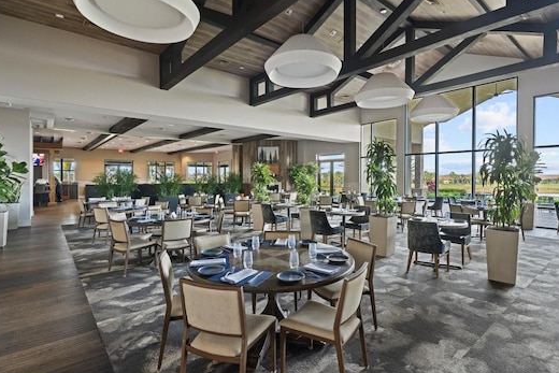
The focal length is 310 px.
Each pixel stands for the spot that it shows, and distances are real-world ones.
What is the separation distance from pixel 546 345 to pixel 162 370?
329 centimetres

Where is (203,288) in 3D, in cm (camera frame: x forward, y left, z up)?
(188, 45, -61)

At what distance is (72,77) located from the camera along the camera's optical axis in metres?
6.56

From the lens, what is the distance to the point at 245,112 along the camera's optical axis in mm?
9368

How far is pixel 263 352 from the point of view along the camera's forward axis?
8.61ft

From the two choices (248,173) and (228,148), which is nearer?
(248,173)

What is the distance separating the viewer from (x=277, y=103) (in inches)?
410

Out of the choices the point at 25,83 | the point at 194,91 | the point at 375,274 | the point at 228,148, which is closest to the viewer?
the point at 375,274

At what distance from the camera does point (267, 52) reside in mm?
7905

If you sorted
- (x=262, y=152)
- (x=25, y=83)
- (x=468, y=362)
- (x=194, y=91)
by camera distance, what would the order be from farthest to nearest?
(x=262, y=152)
(x=194, y=91)
(x=25, y=83)
(x=468, y=362)

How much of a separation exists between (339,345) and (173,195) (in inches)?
406

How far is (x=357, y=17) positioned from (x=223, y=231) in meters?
6.16

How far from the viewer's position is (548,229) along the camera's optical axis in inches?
325

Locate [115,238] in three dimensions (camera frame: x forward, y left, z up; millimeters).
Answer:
(4979, 2538, -799)

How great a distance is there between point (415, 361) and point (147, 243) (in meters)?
4.17

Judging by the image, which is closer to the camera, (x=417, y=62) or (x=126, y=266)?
(x=126, y=266)

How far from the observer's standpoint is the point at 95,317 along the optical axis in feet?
11.1

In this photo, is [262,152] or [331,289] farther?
[262,152]

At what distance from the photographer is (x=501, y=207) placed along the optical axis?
4.32 metres

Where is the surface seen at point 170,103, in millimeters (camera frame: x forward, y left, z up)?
(7823, 2695, 2070)

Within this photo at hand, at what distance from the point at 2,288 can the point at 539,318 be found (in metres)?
6.38

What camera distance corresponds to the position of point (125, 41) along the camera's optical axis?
6904mm

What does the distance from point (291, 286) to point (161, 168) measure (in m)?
23.8
